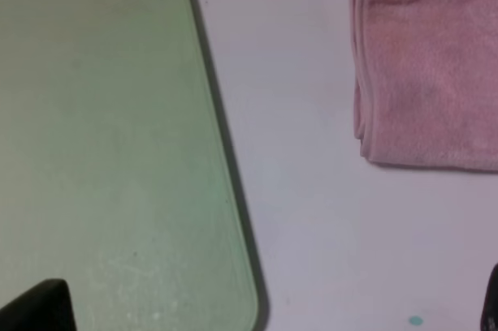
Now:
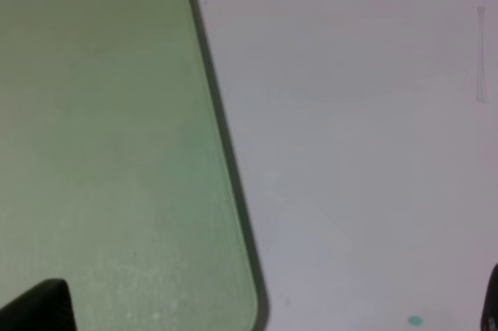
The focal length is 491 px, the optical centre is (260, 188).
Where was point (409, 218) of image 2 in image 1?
[442, 217]
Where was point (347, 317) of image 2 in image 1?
[379, 317]
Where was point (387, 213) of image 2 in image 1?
[419, 212]
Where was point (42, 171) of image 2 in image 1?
[68, 168]
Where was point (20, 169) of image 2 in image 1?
[46, 166]
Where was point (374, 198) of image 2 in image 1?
[405, 196]
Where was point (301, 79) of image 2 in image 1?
[329, 75]
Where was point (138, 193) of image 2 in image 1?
[165, 190]
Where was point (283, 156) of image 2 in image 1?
[311, 154]
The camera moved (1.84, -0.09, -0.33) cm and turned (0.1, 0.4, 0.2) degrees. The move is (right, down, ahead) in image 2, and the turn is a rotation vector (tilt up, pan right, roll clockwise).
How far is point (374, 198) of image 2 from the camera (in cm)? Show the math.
Same point in image 1: (405, 196)
Lens distortion: small
Corrected for the turn = (405, 196) rotated by (-0.1, -0.4, -0.2) degrees = (401, 196)
Parallax in x = 401 - 374 = 27 px
Pixels from centre = 401 - 260 = 141 px
Depth = (focal length · move right - pixels from centre · move ahead) / parallax = (491 · 1.84 - 141 · (-0.33)) / 27 = (903.44 - (-46.53)) / 27 = 949.97 / 27 = 35.2 cm
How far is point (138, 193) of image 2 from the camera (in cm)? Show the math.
Same point in image 1: (165, 190)
Lens distortion: small
Corrected for the turn = (165, 190) rotated by (-0.1, -0.4, -0.2) degrees = (161, 191)
Parallax in x = 161 - 138 = 23 px
Pixels from centre = 161 - 260 = -99 px
Depth = (focal length · move right - pixels from centre · move ahead) / parallax = (491 · 1.84 - (-99) · (-0.33)) / 23 = (903.44 - 32.67) / 23 = 870.77 / 23 = 37.9 cm
